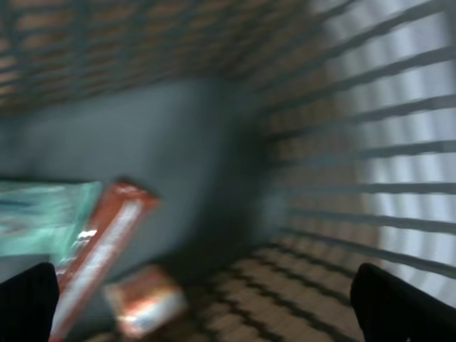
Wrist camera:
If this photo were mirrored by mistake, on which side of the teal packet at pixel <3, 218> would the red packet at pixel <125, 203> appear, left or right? left
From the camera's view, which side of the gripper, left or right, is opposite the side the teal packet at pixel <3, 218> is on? right
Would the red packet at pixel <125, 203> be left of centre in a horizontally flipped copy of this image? no
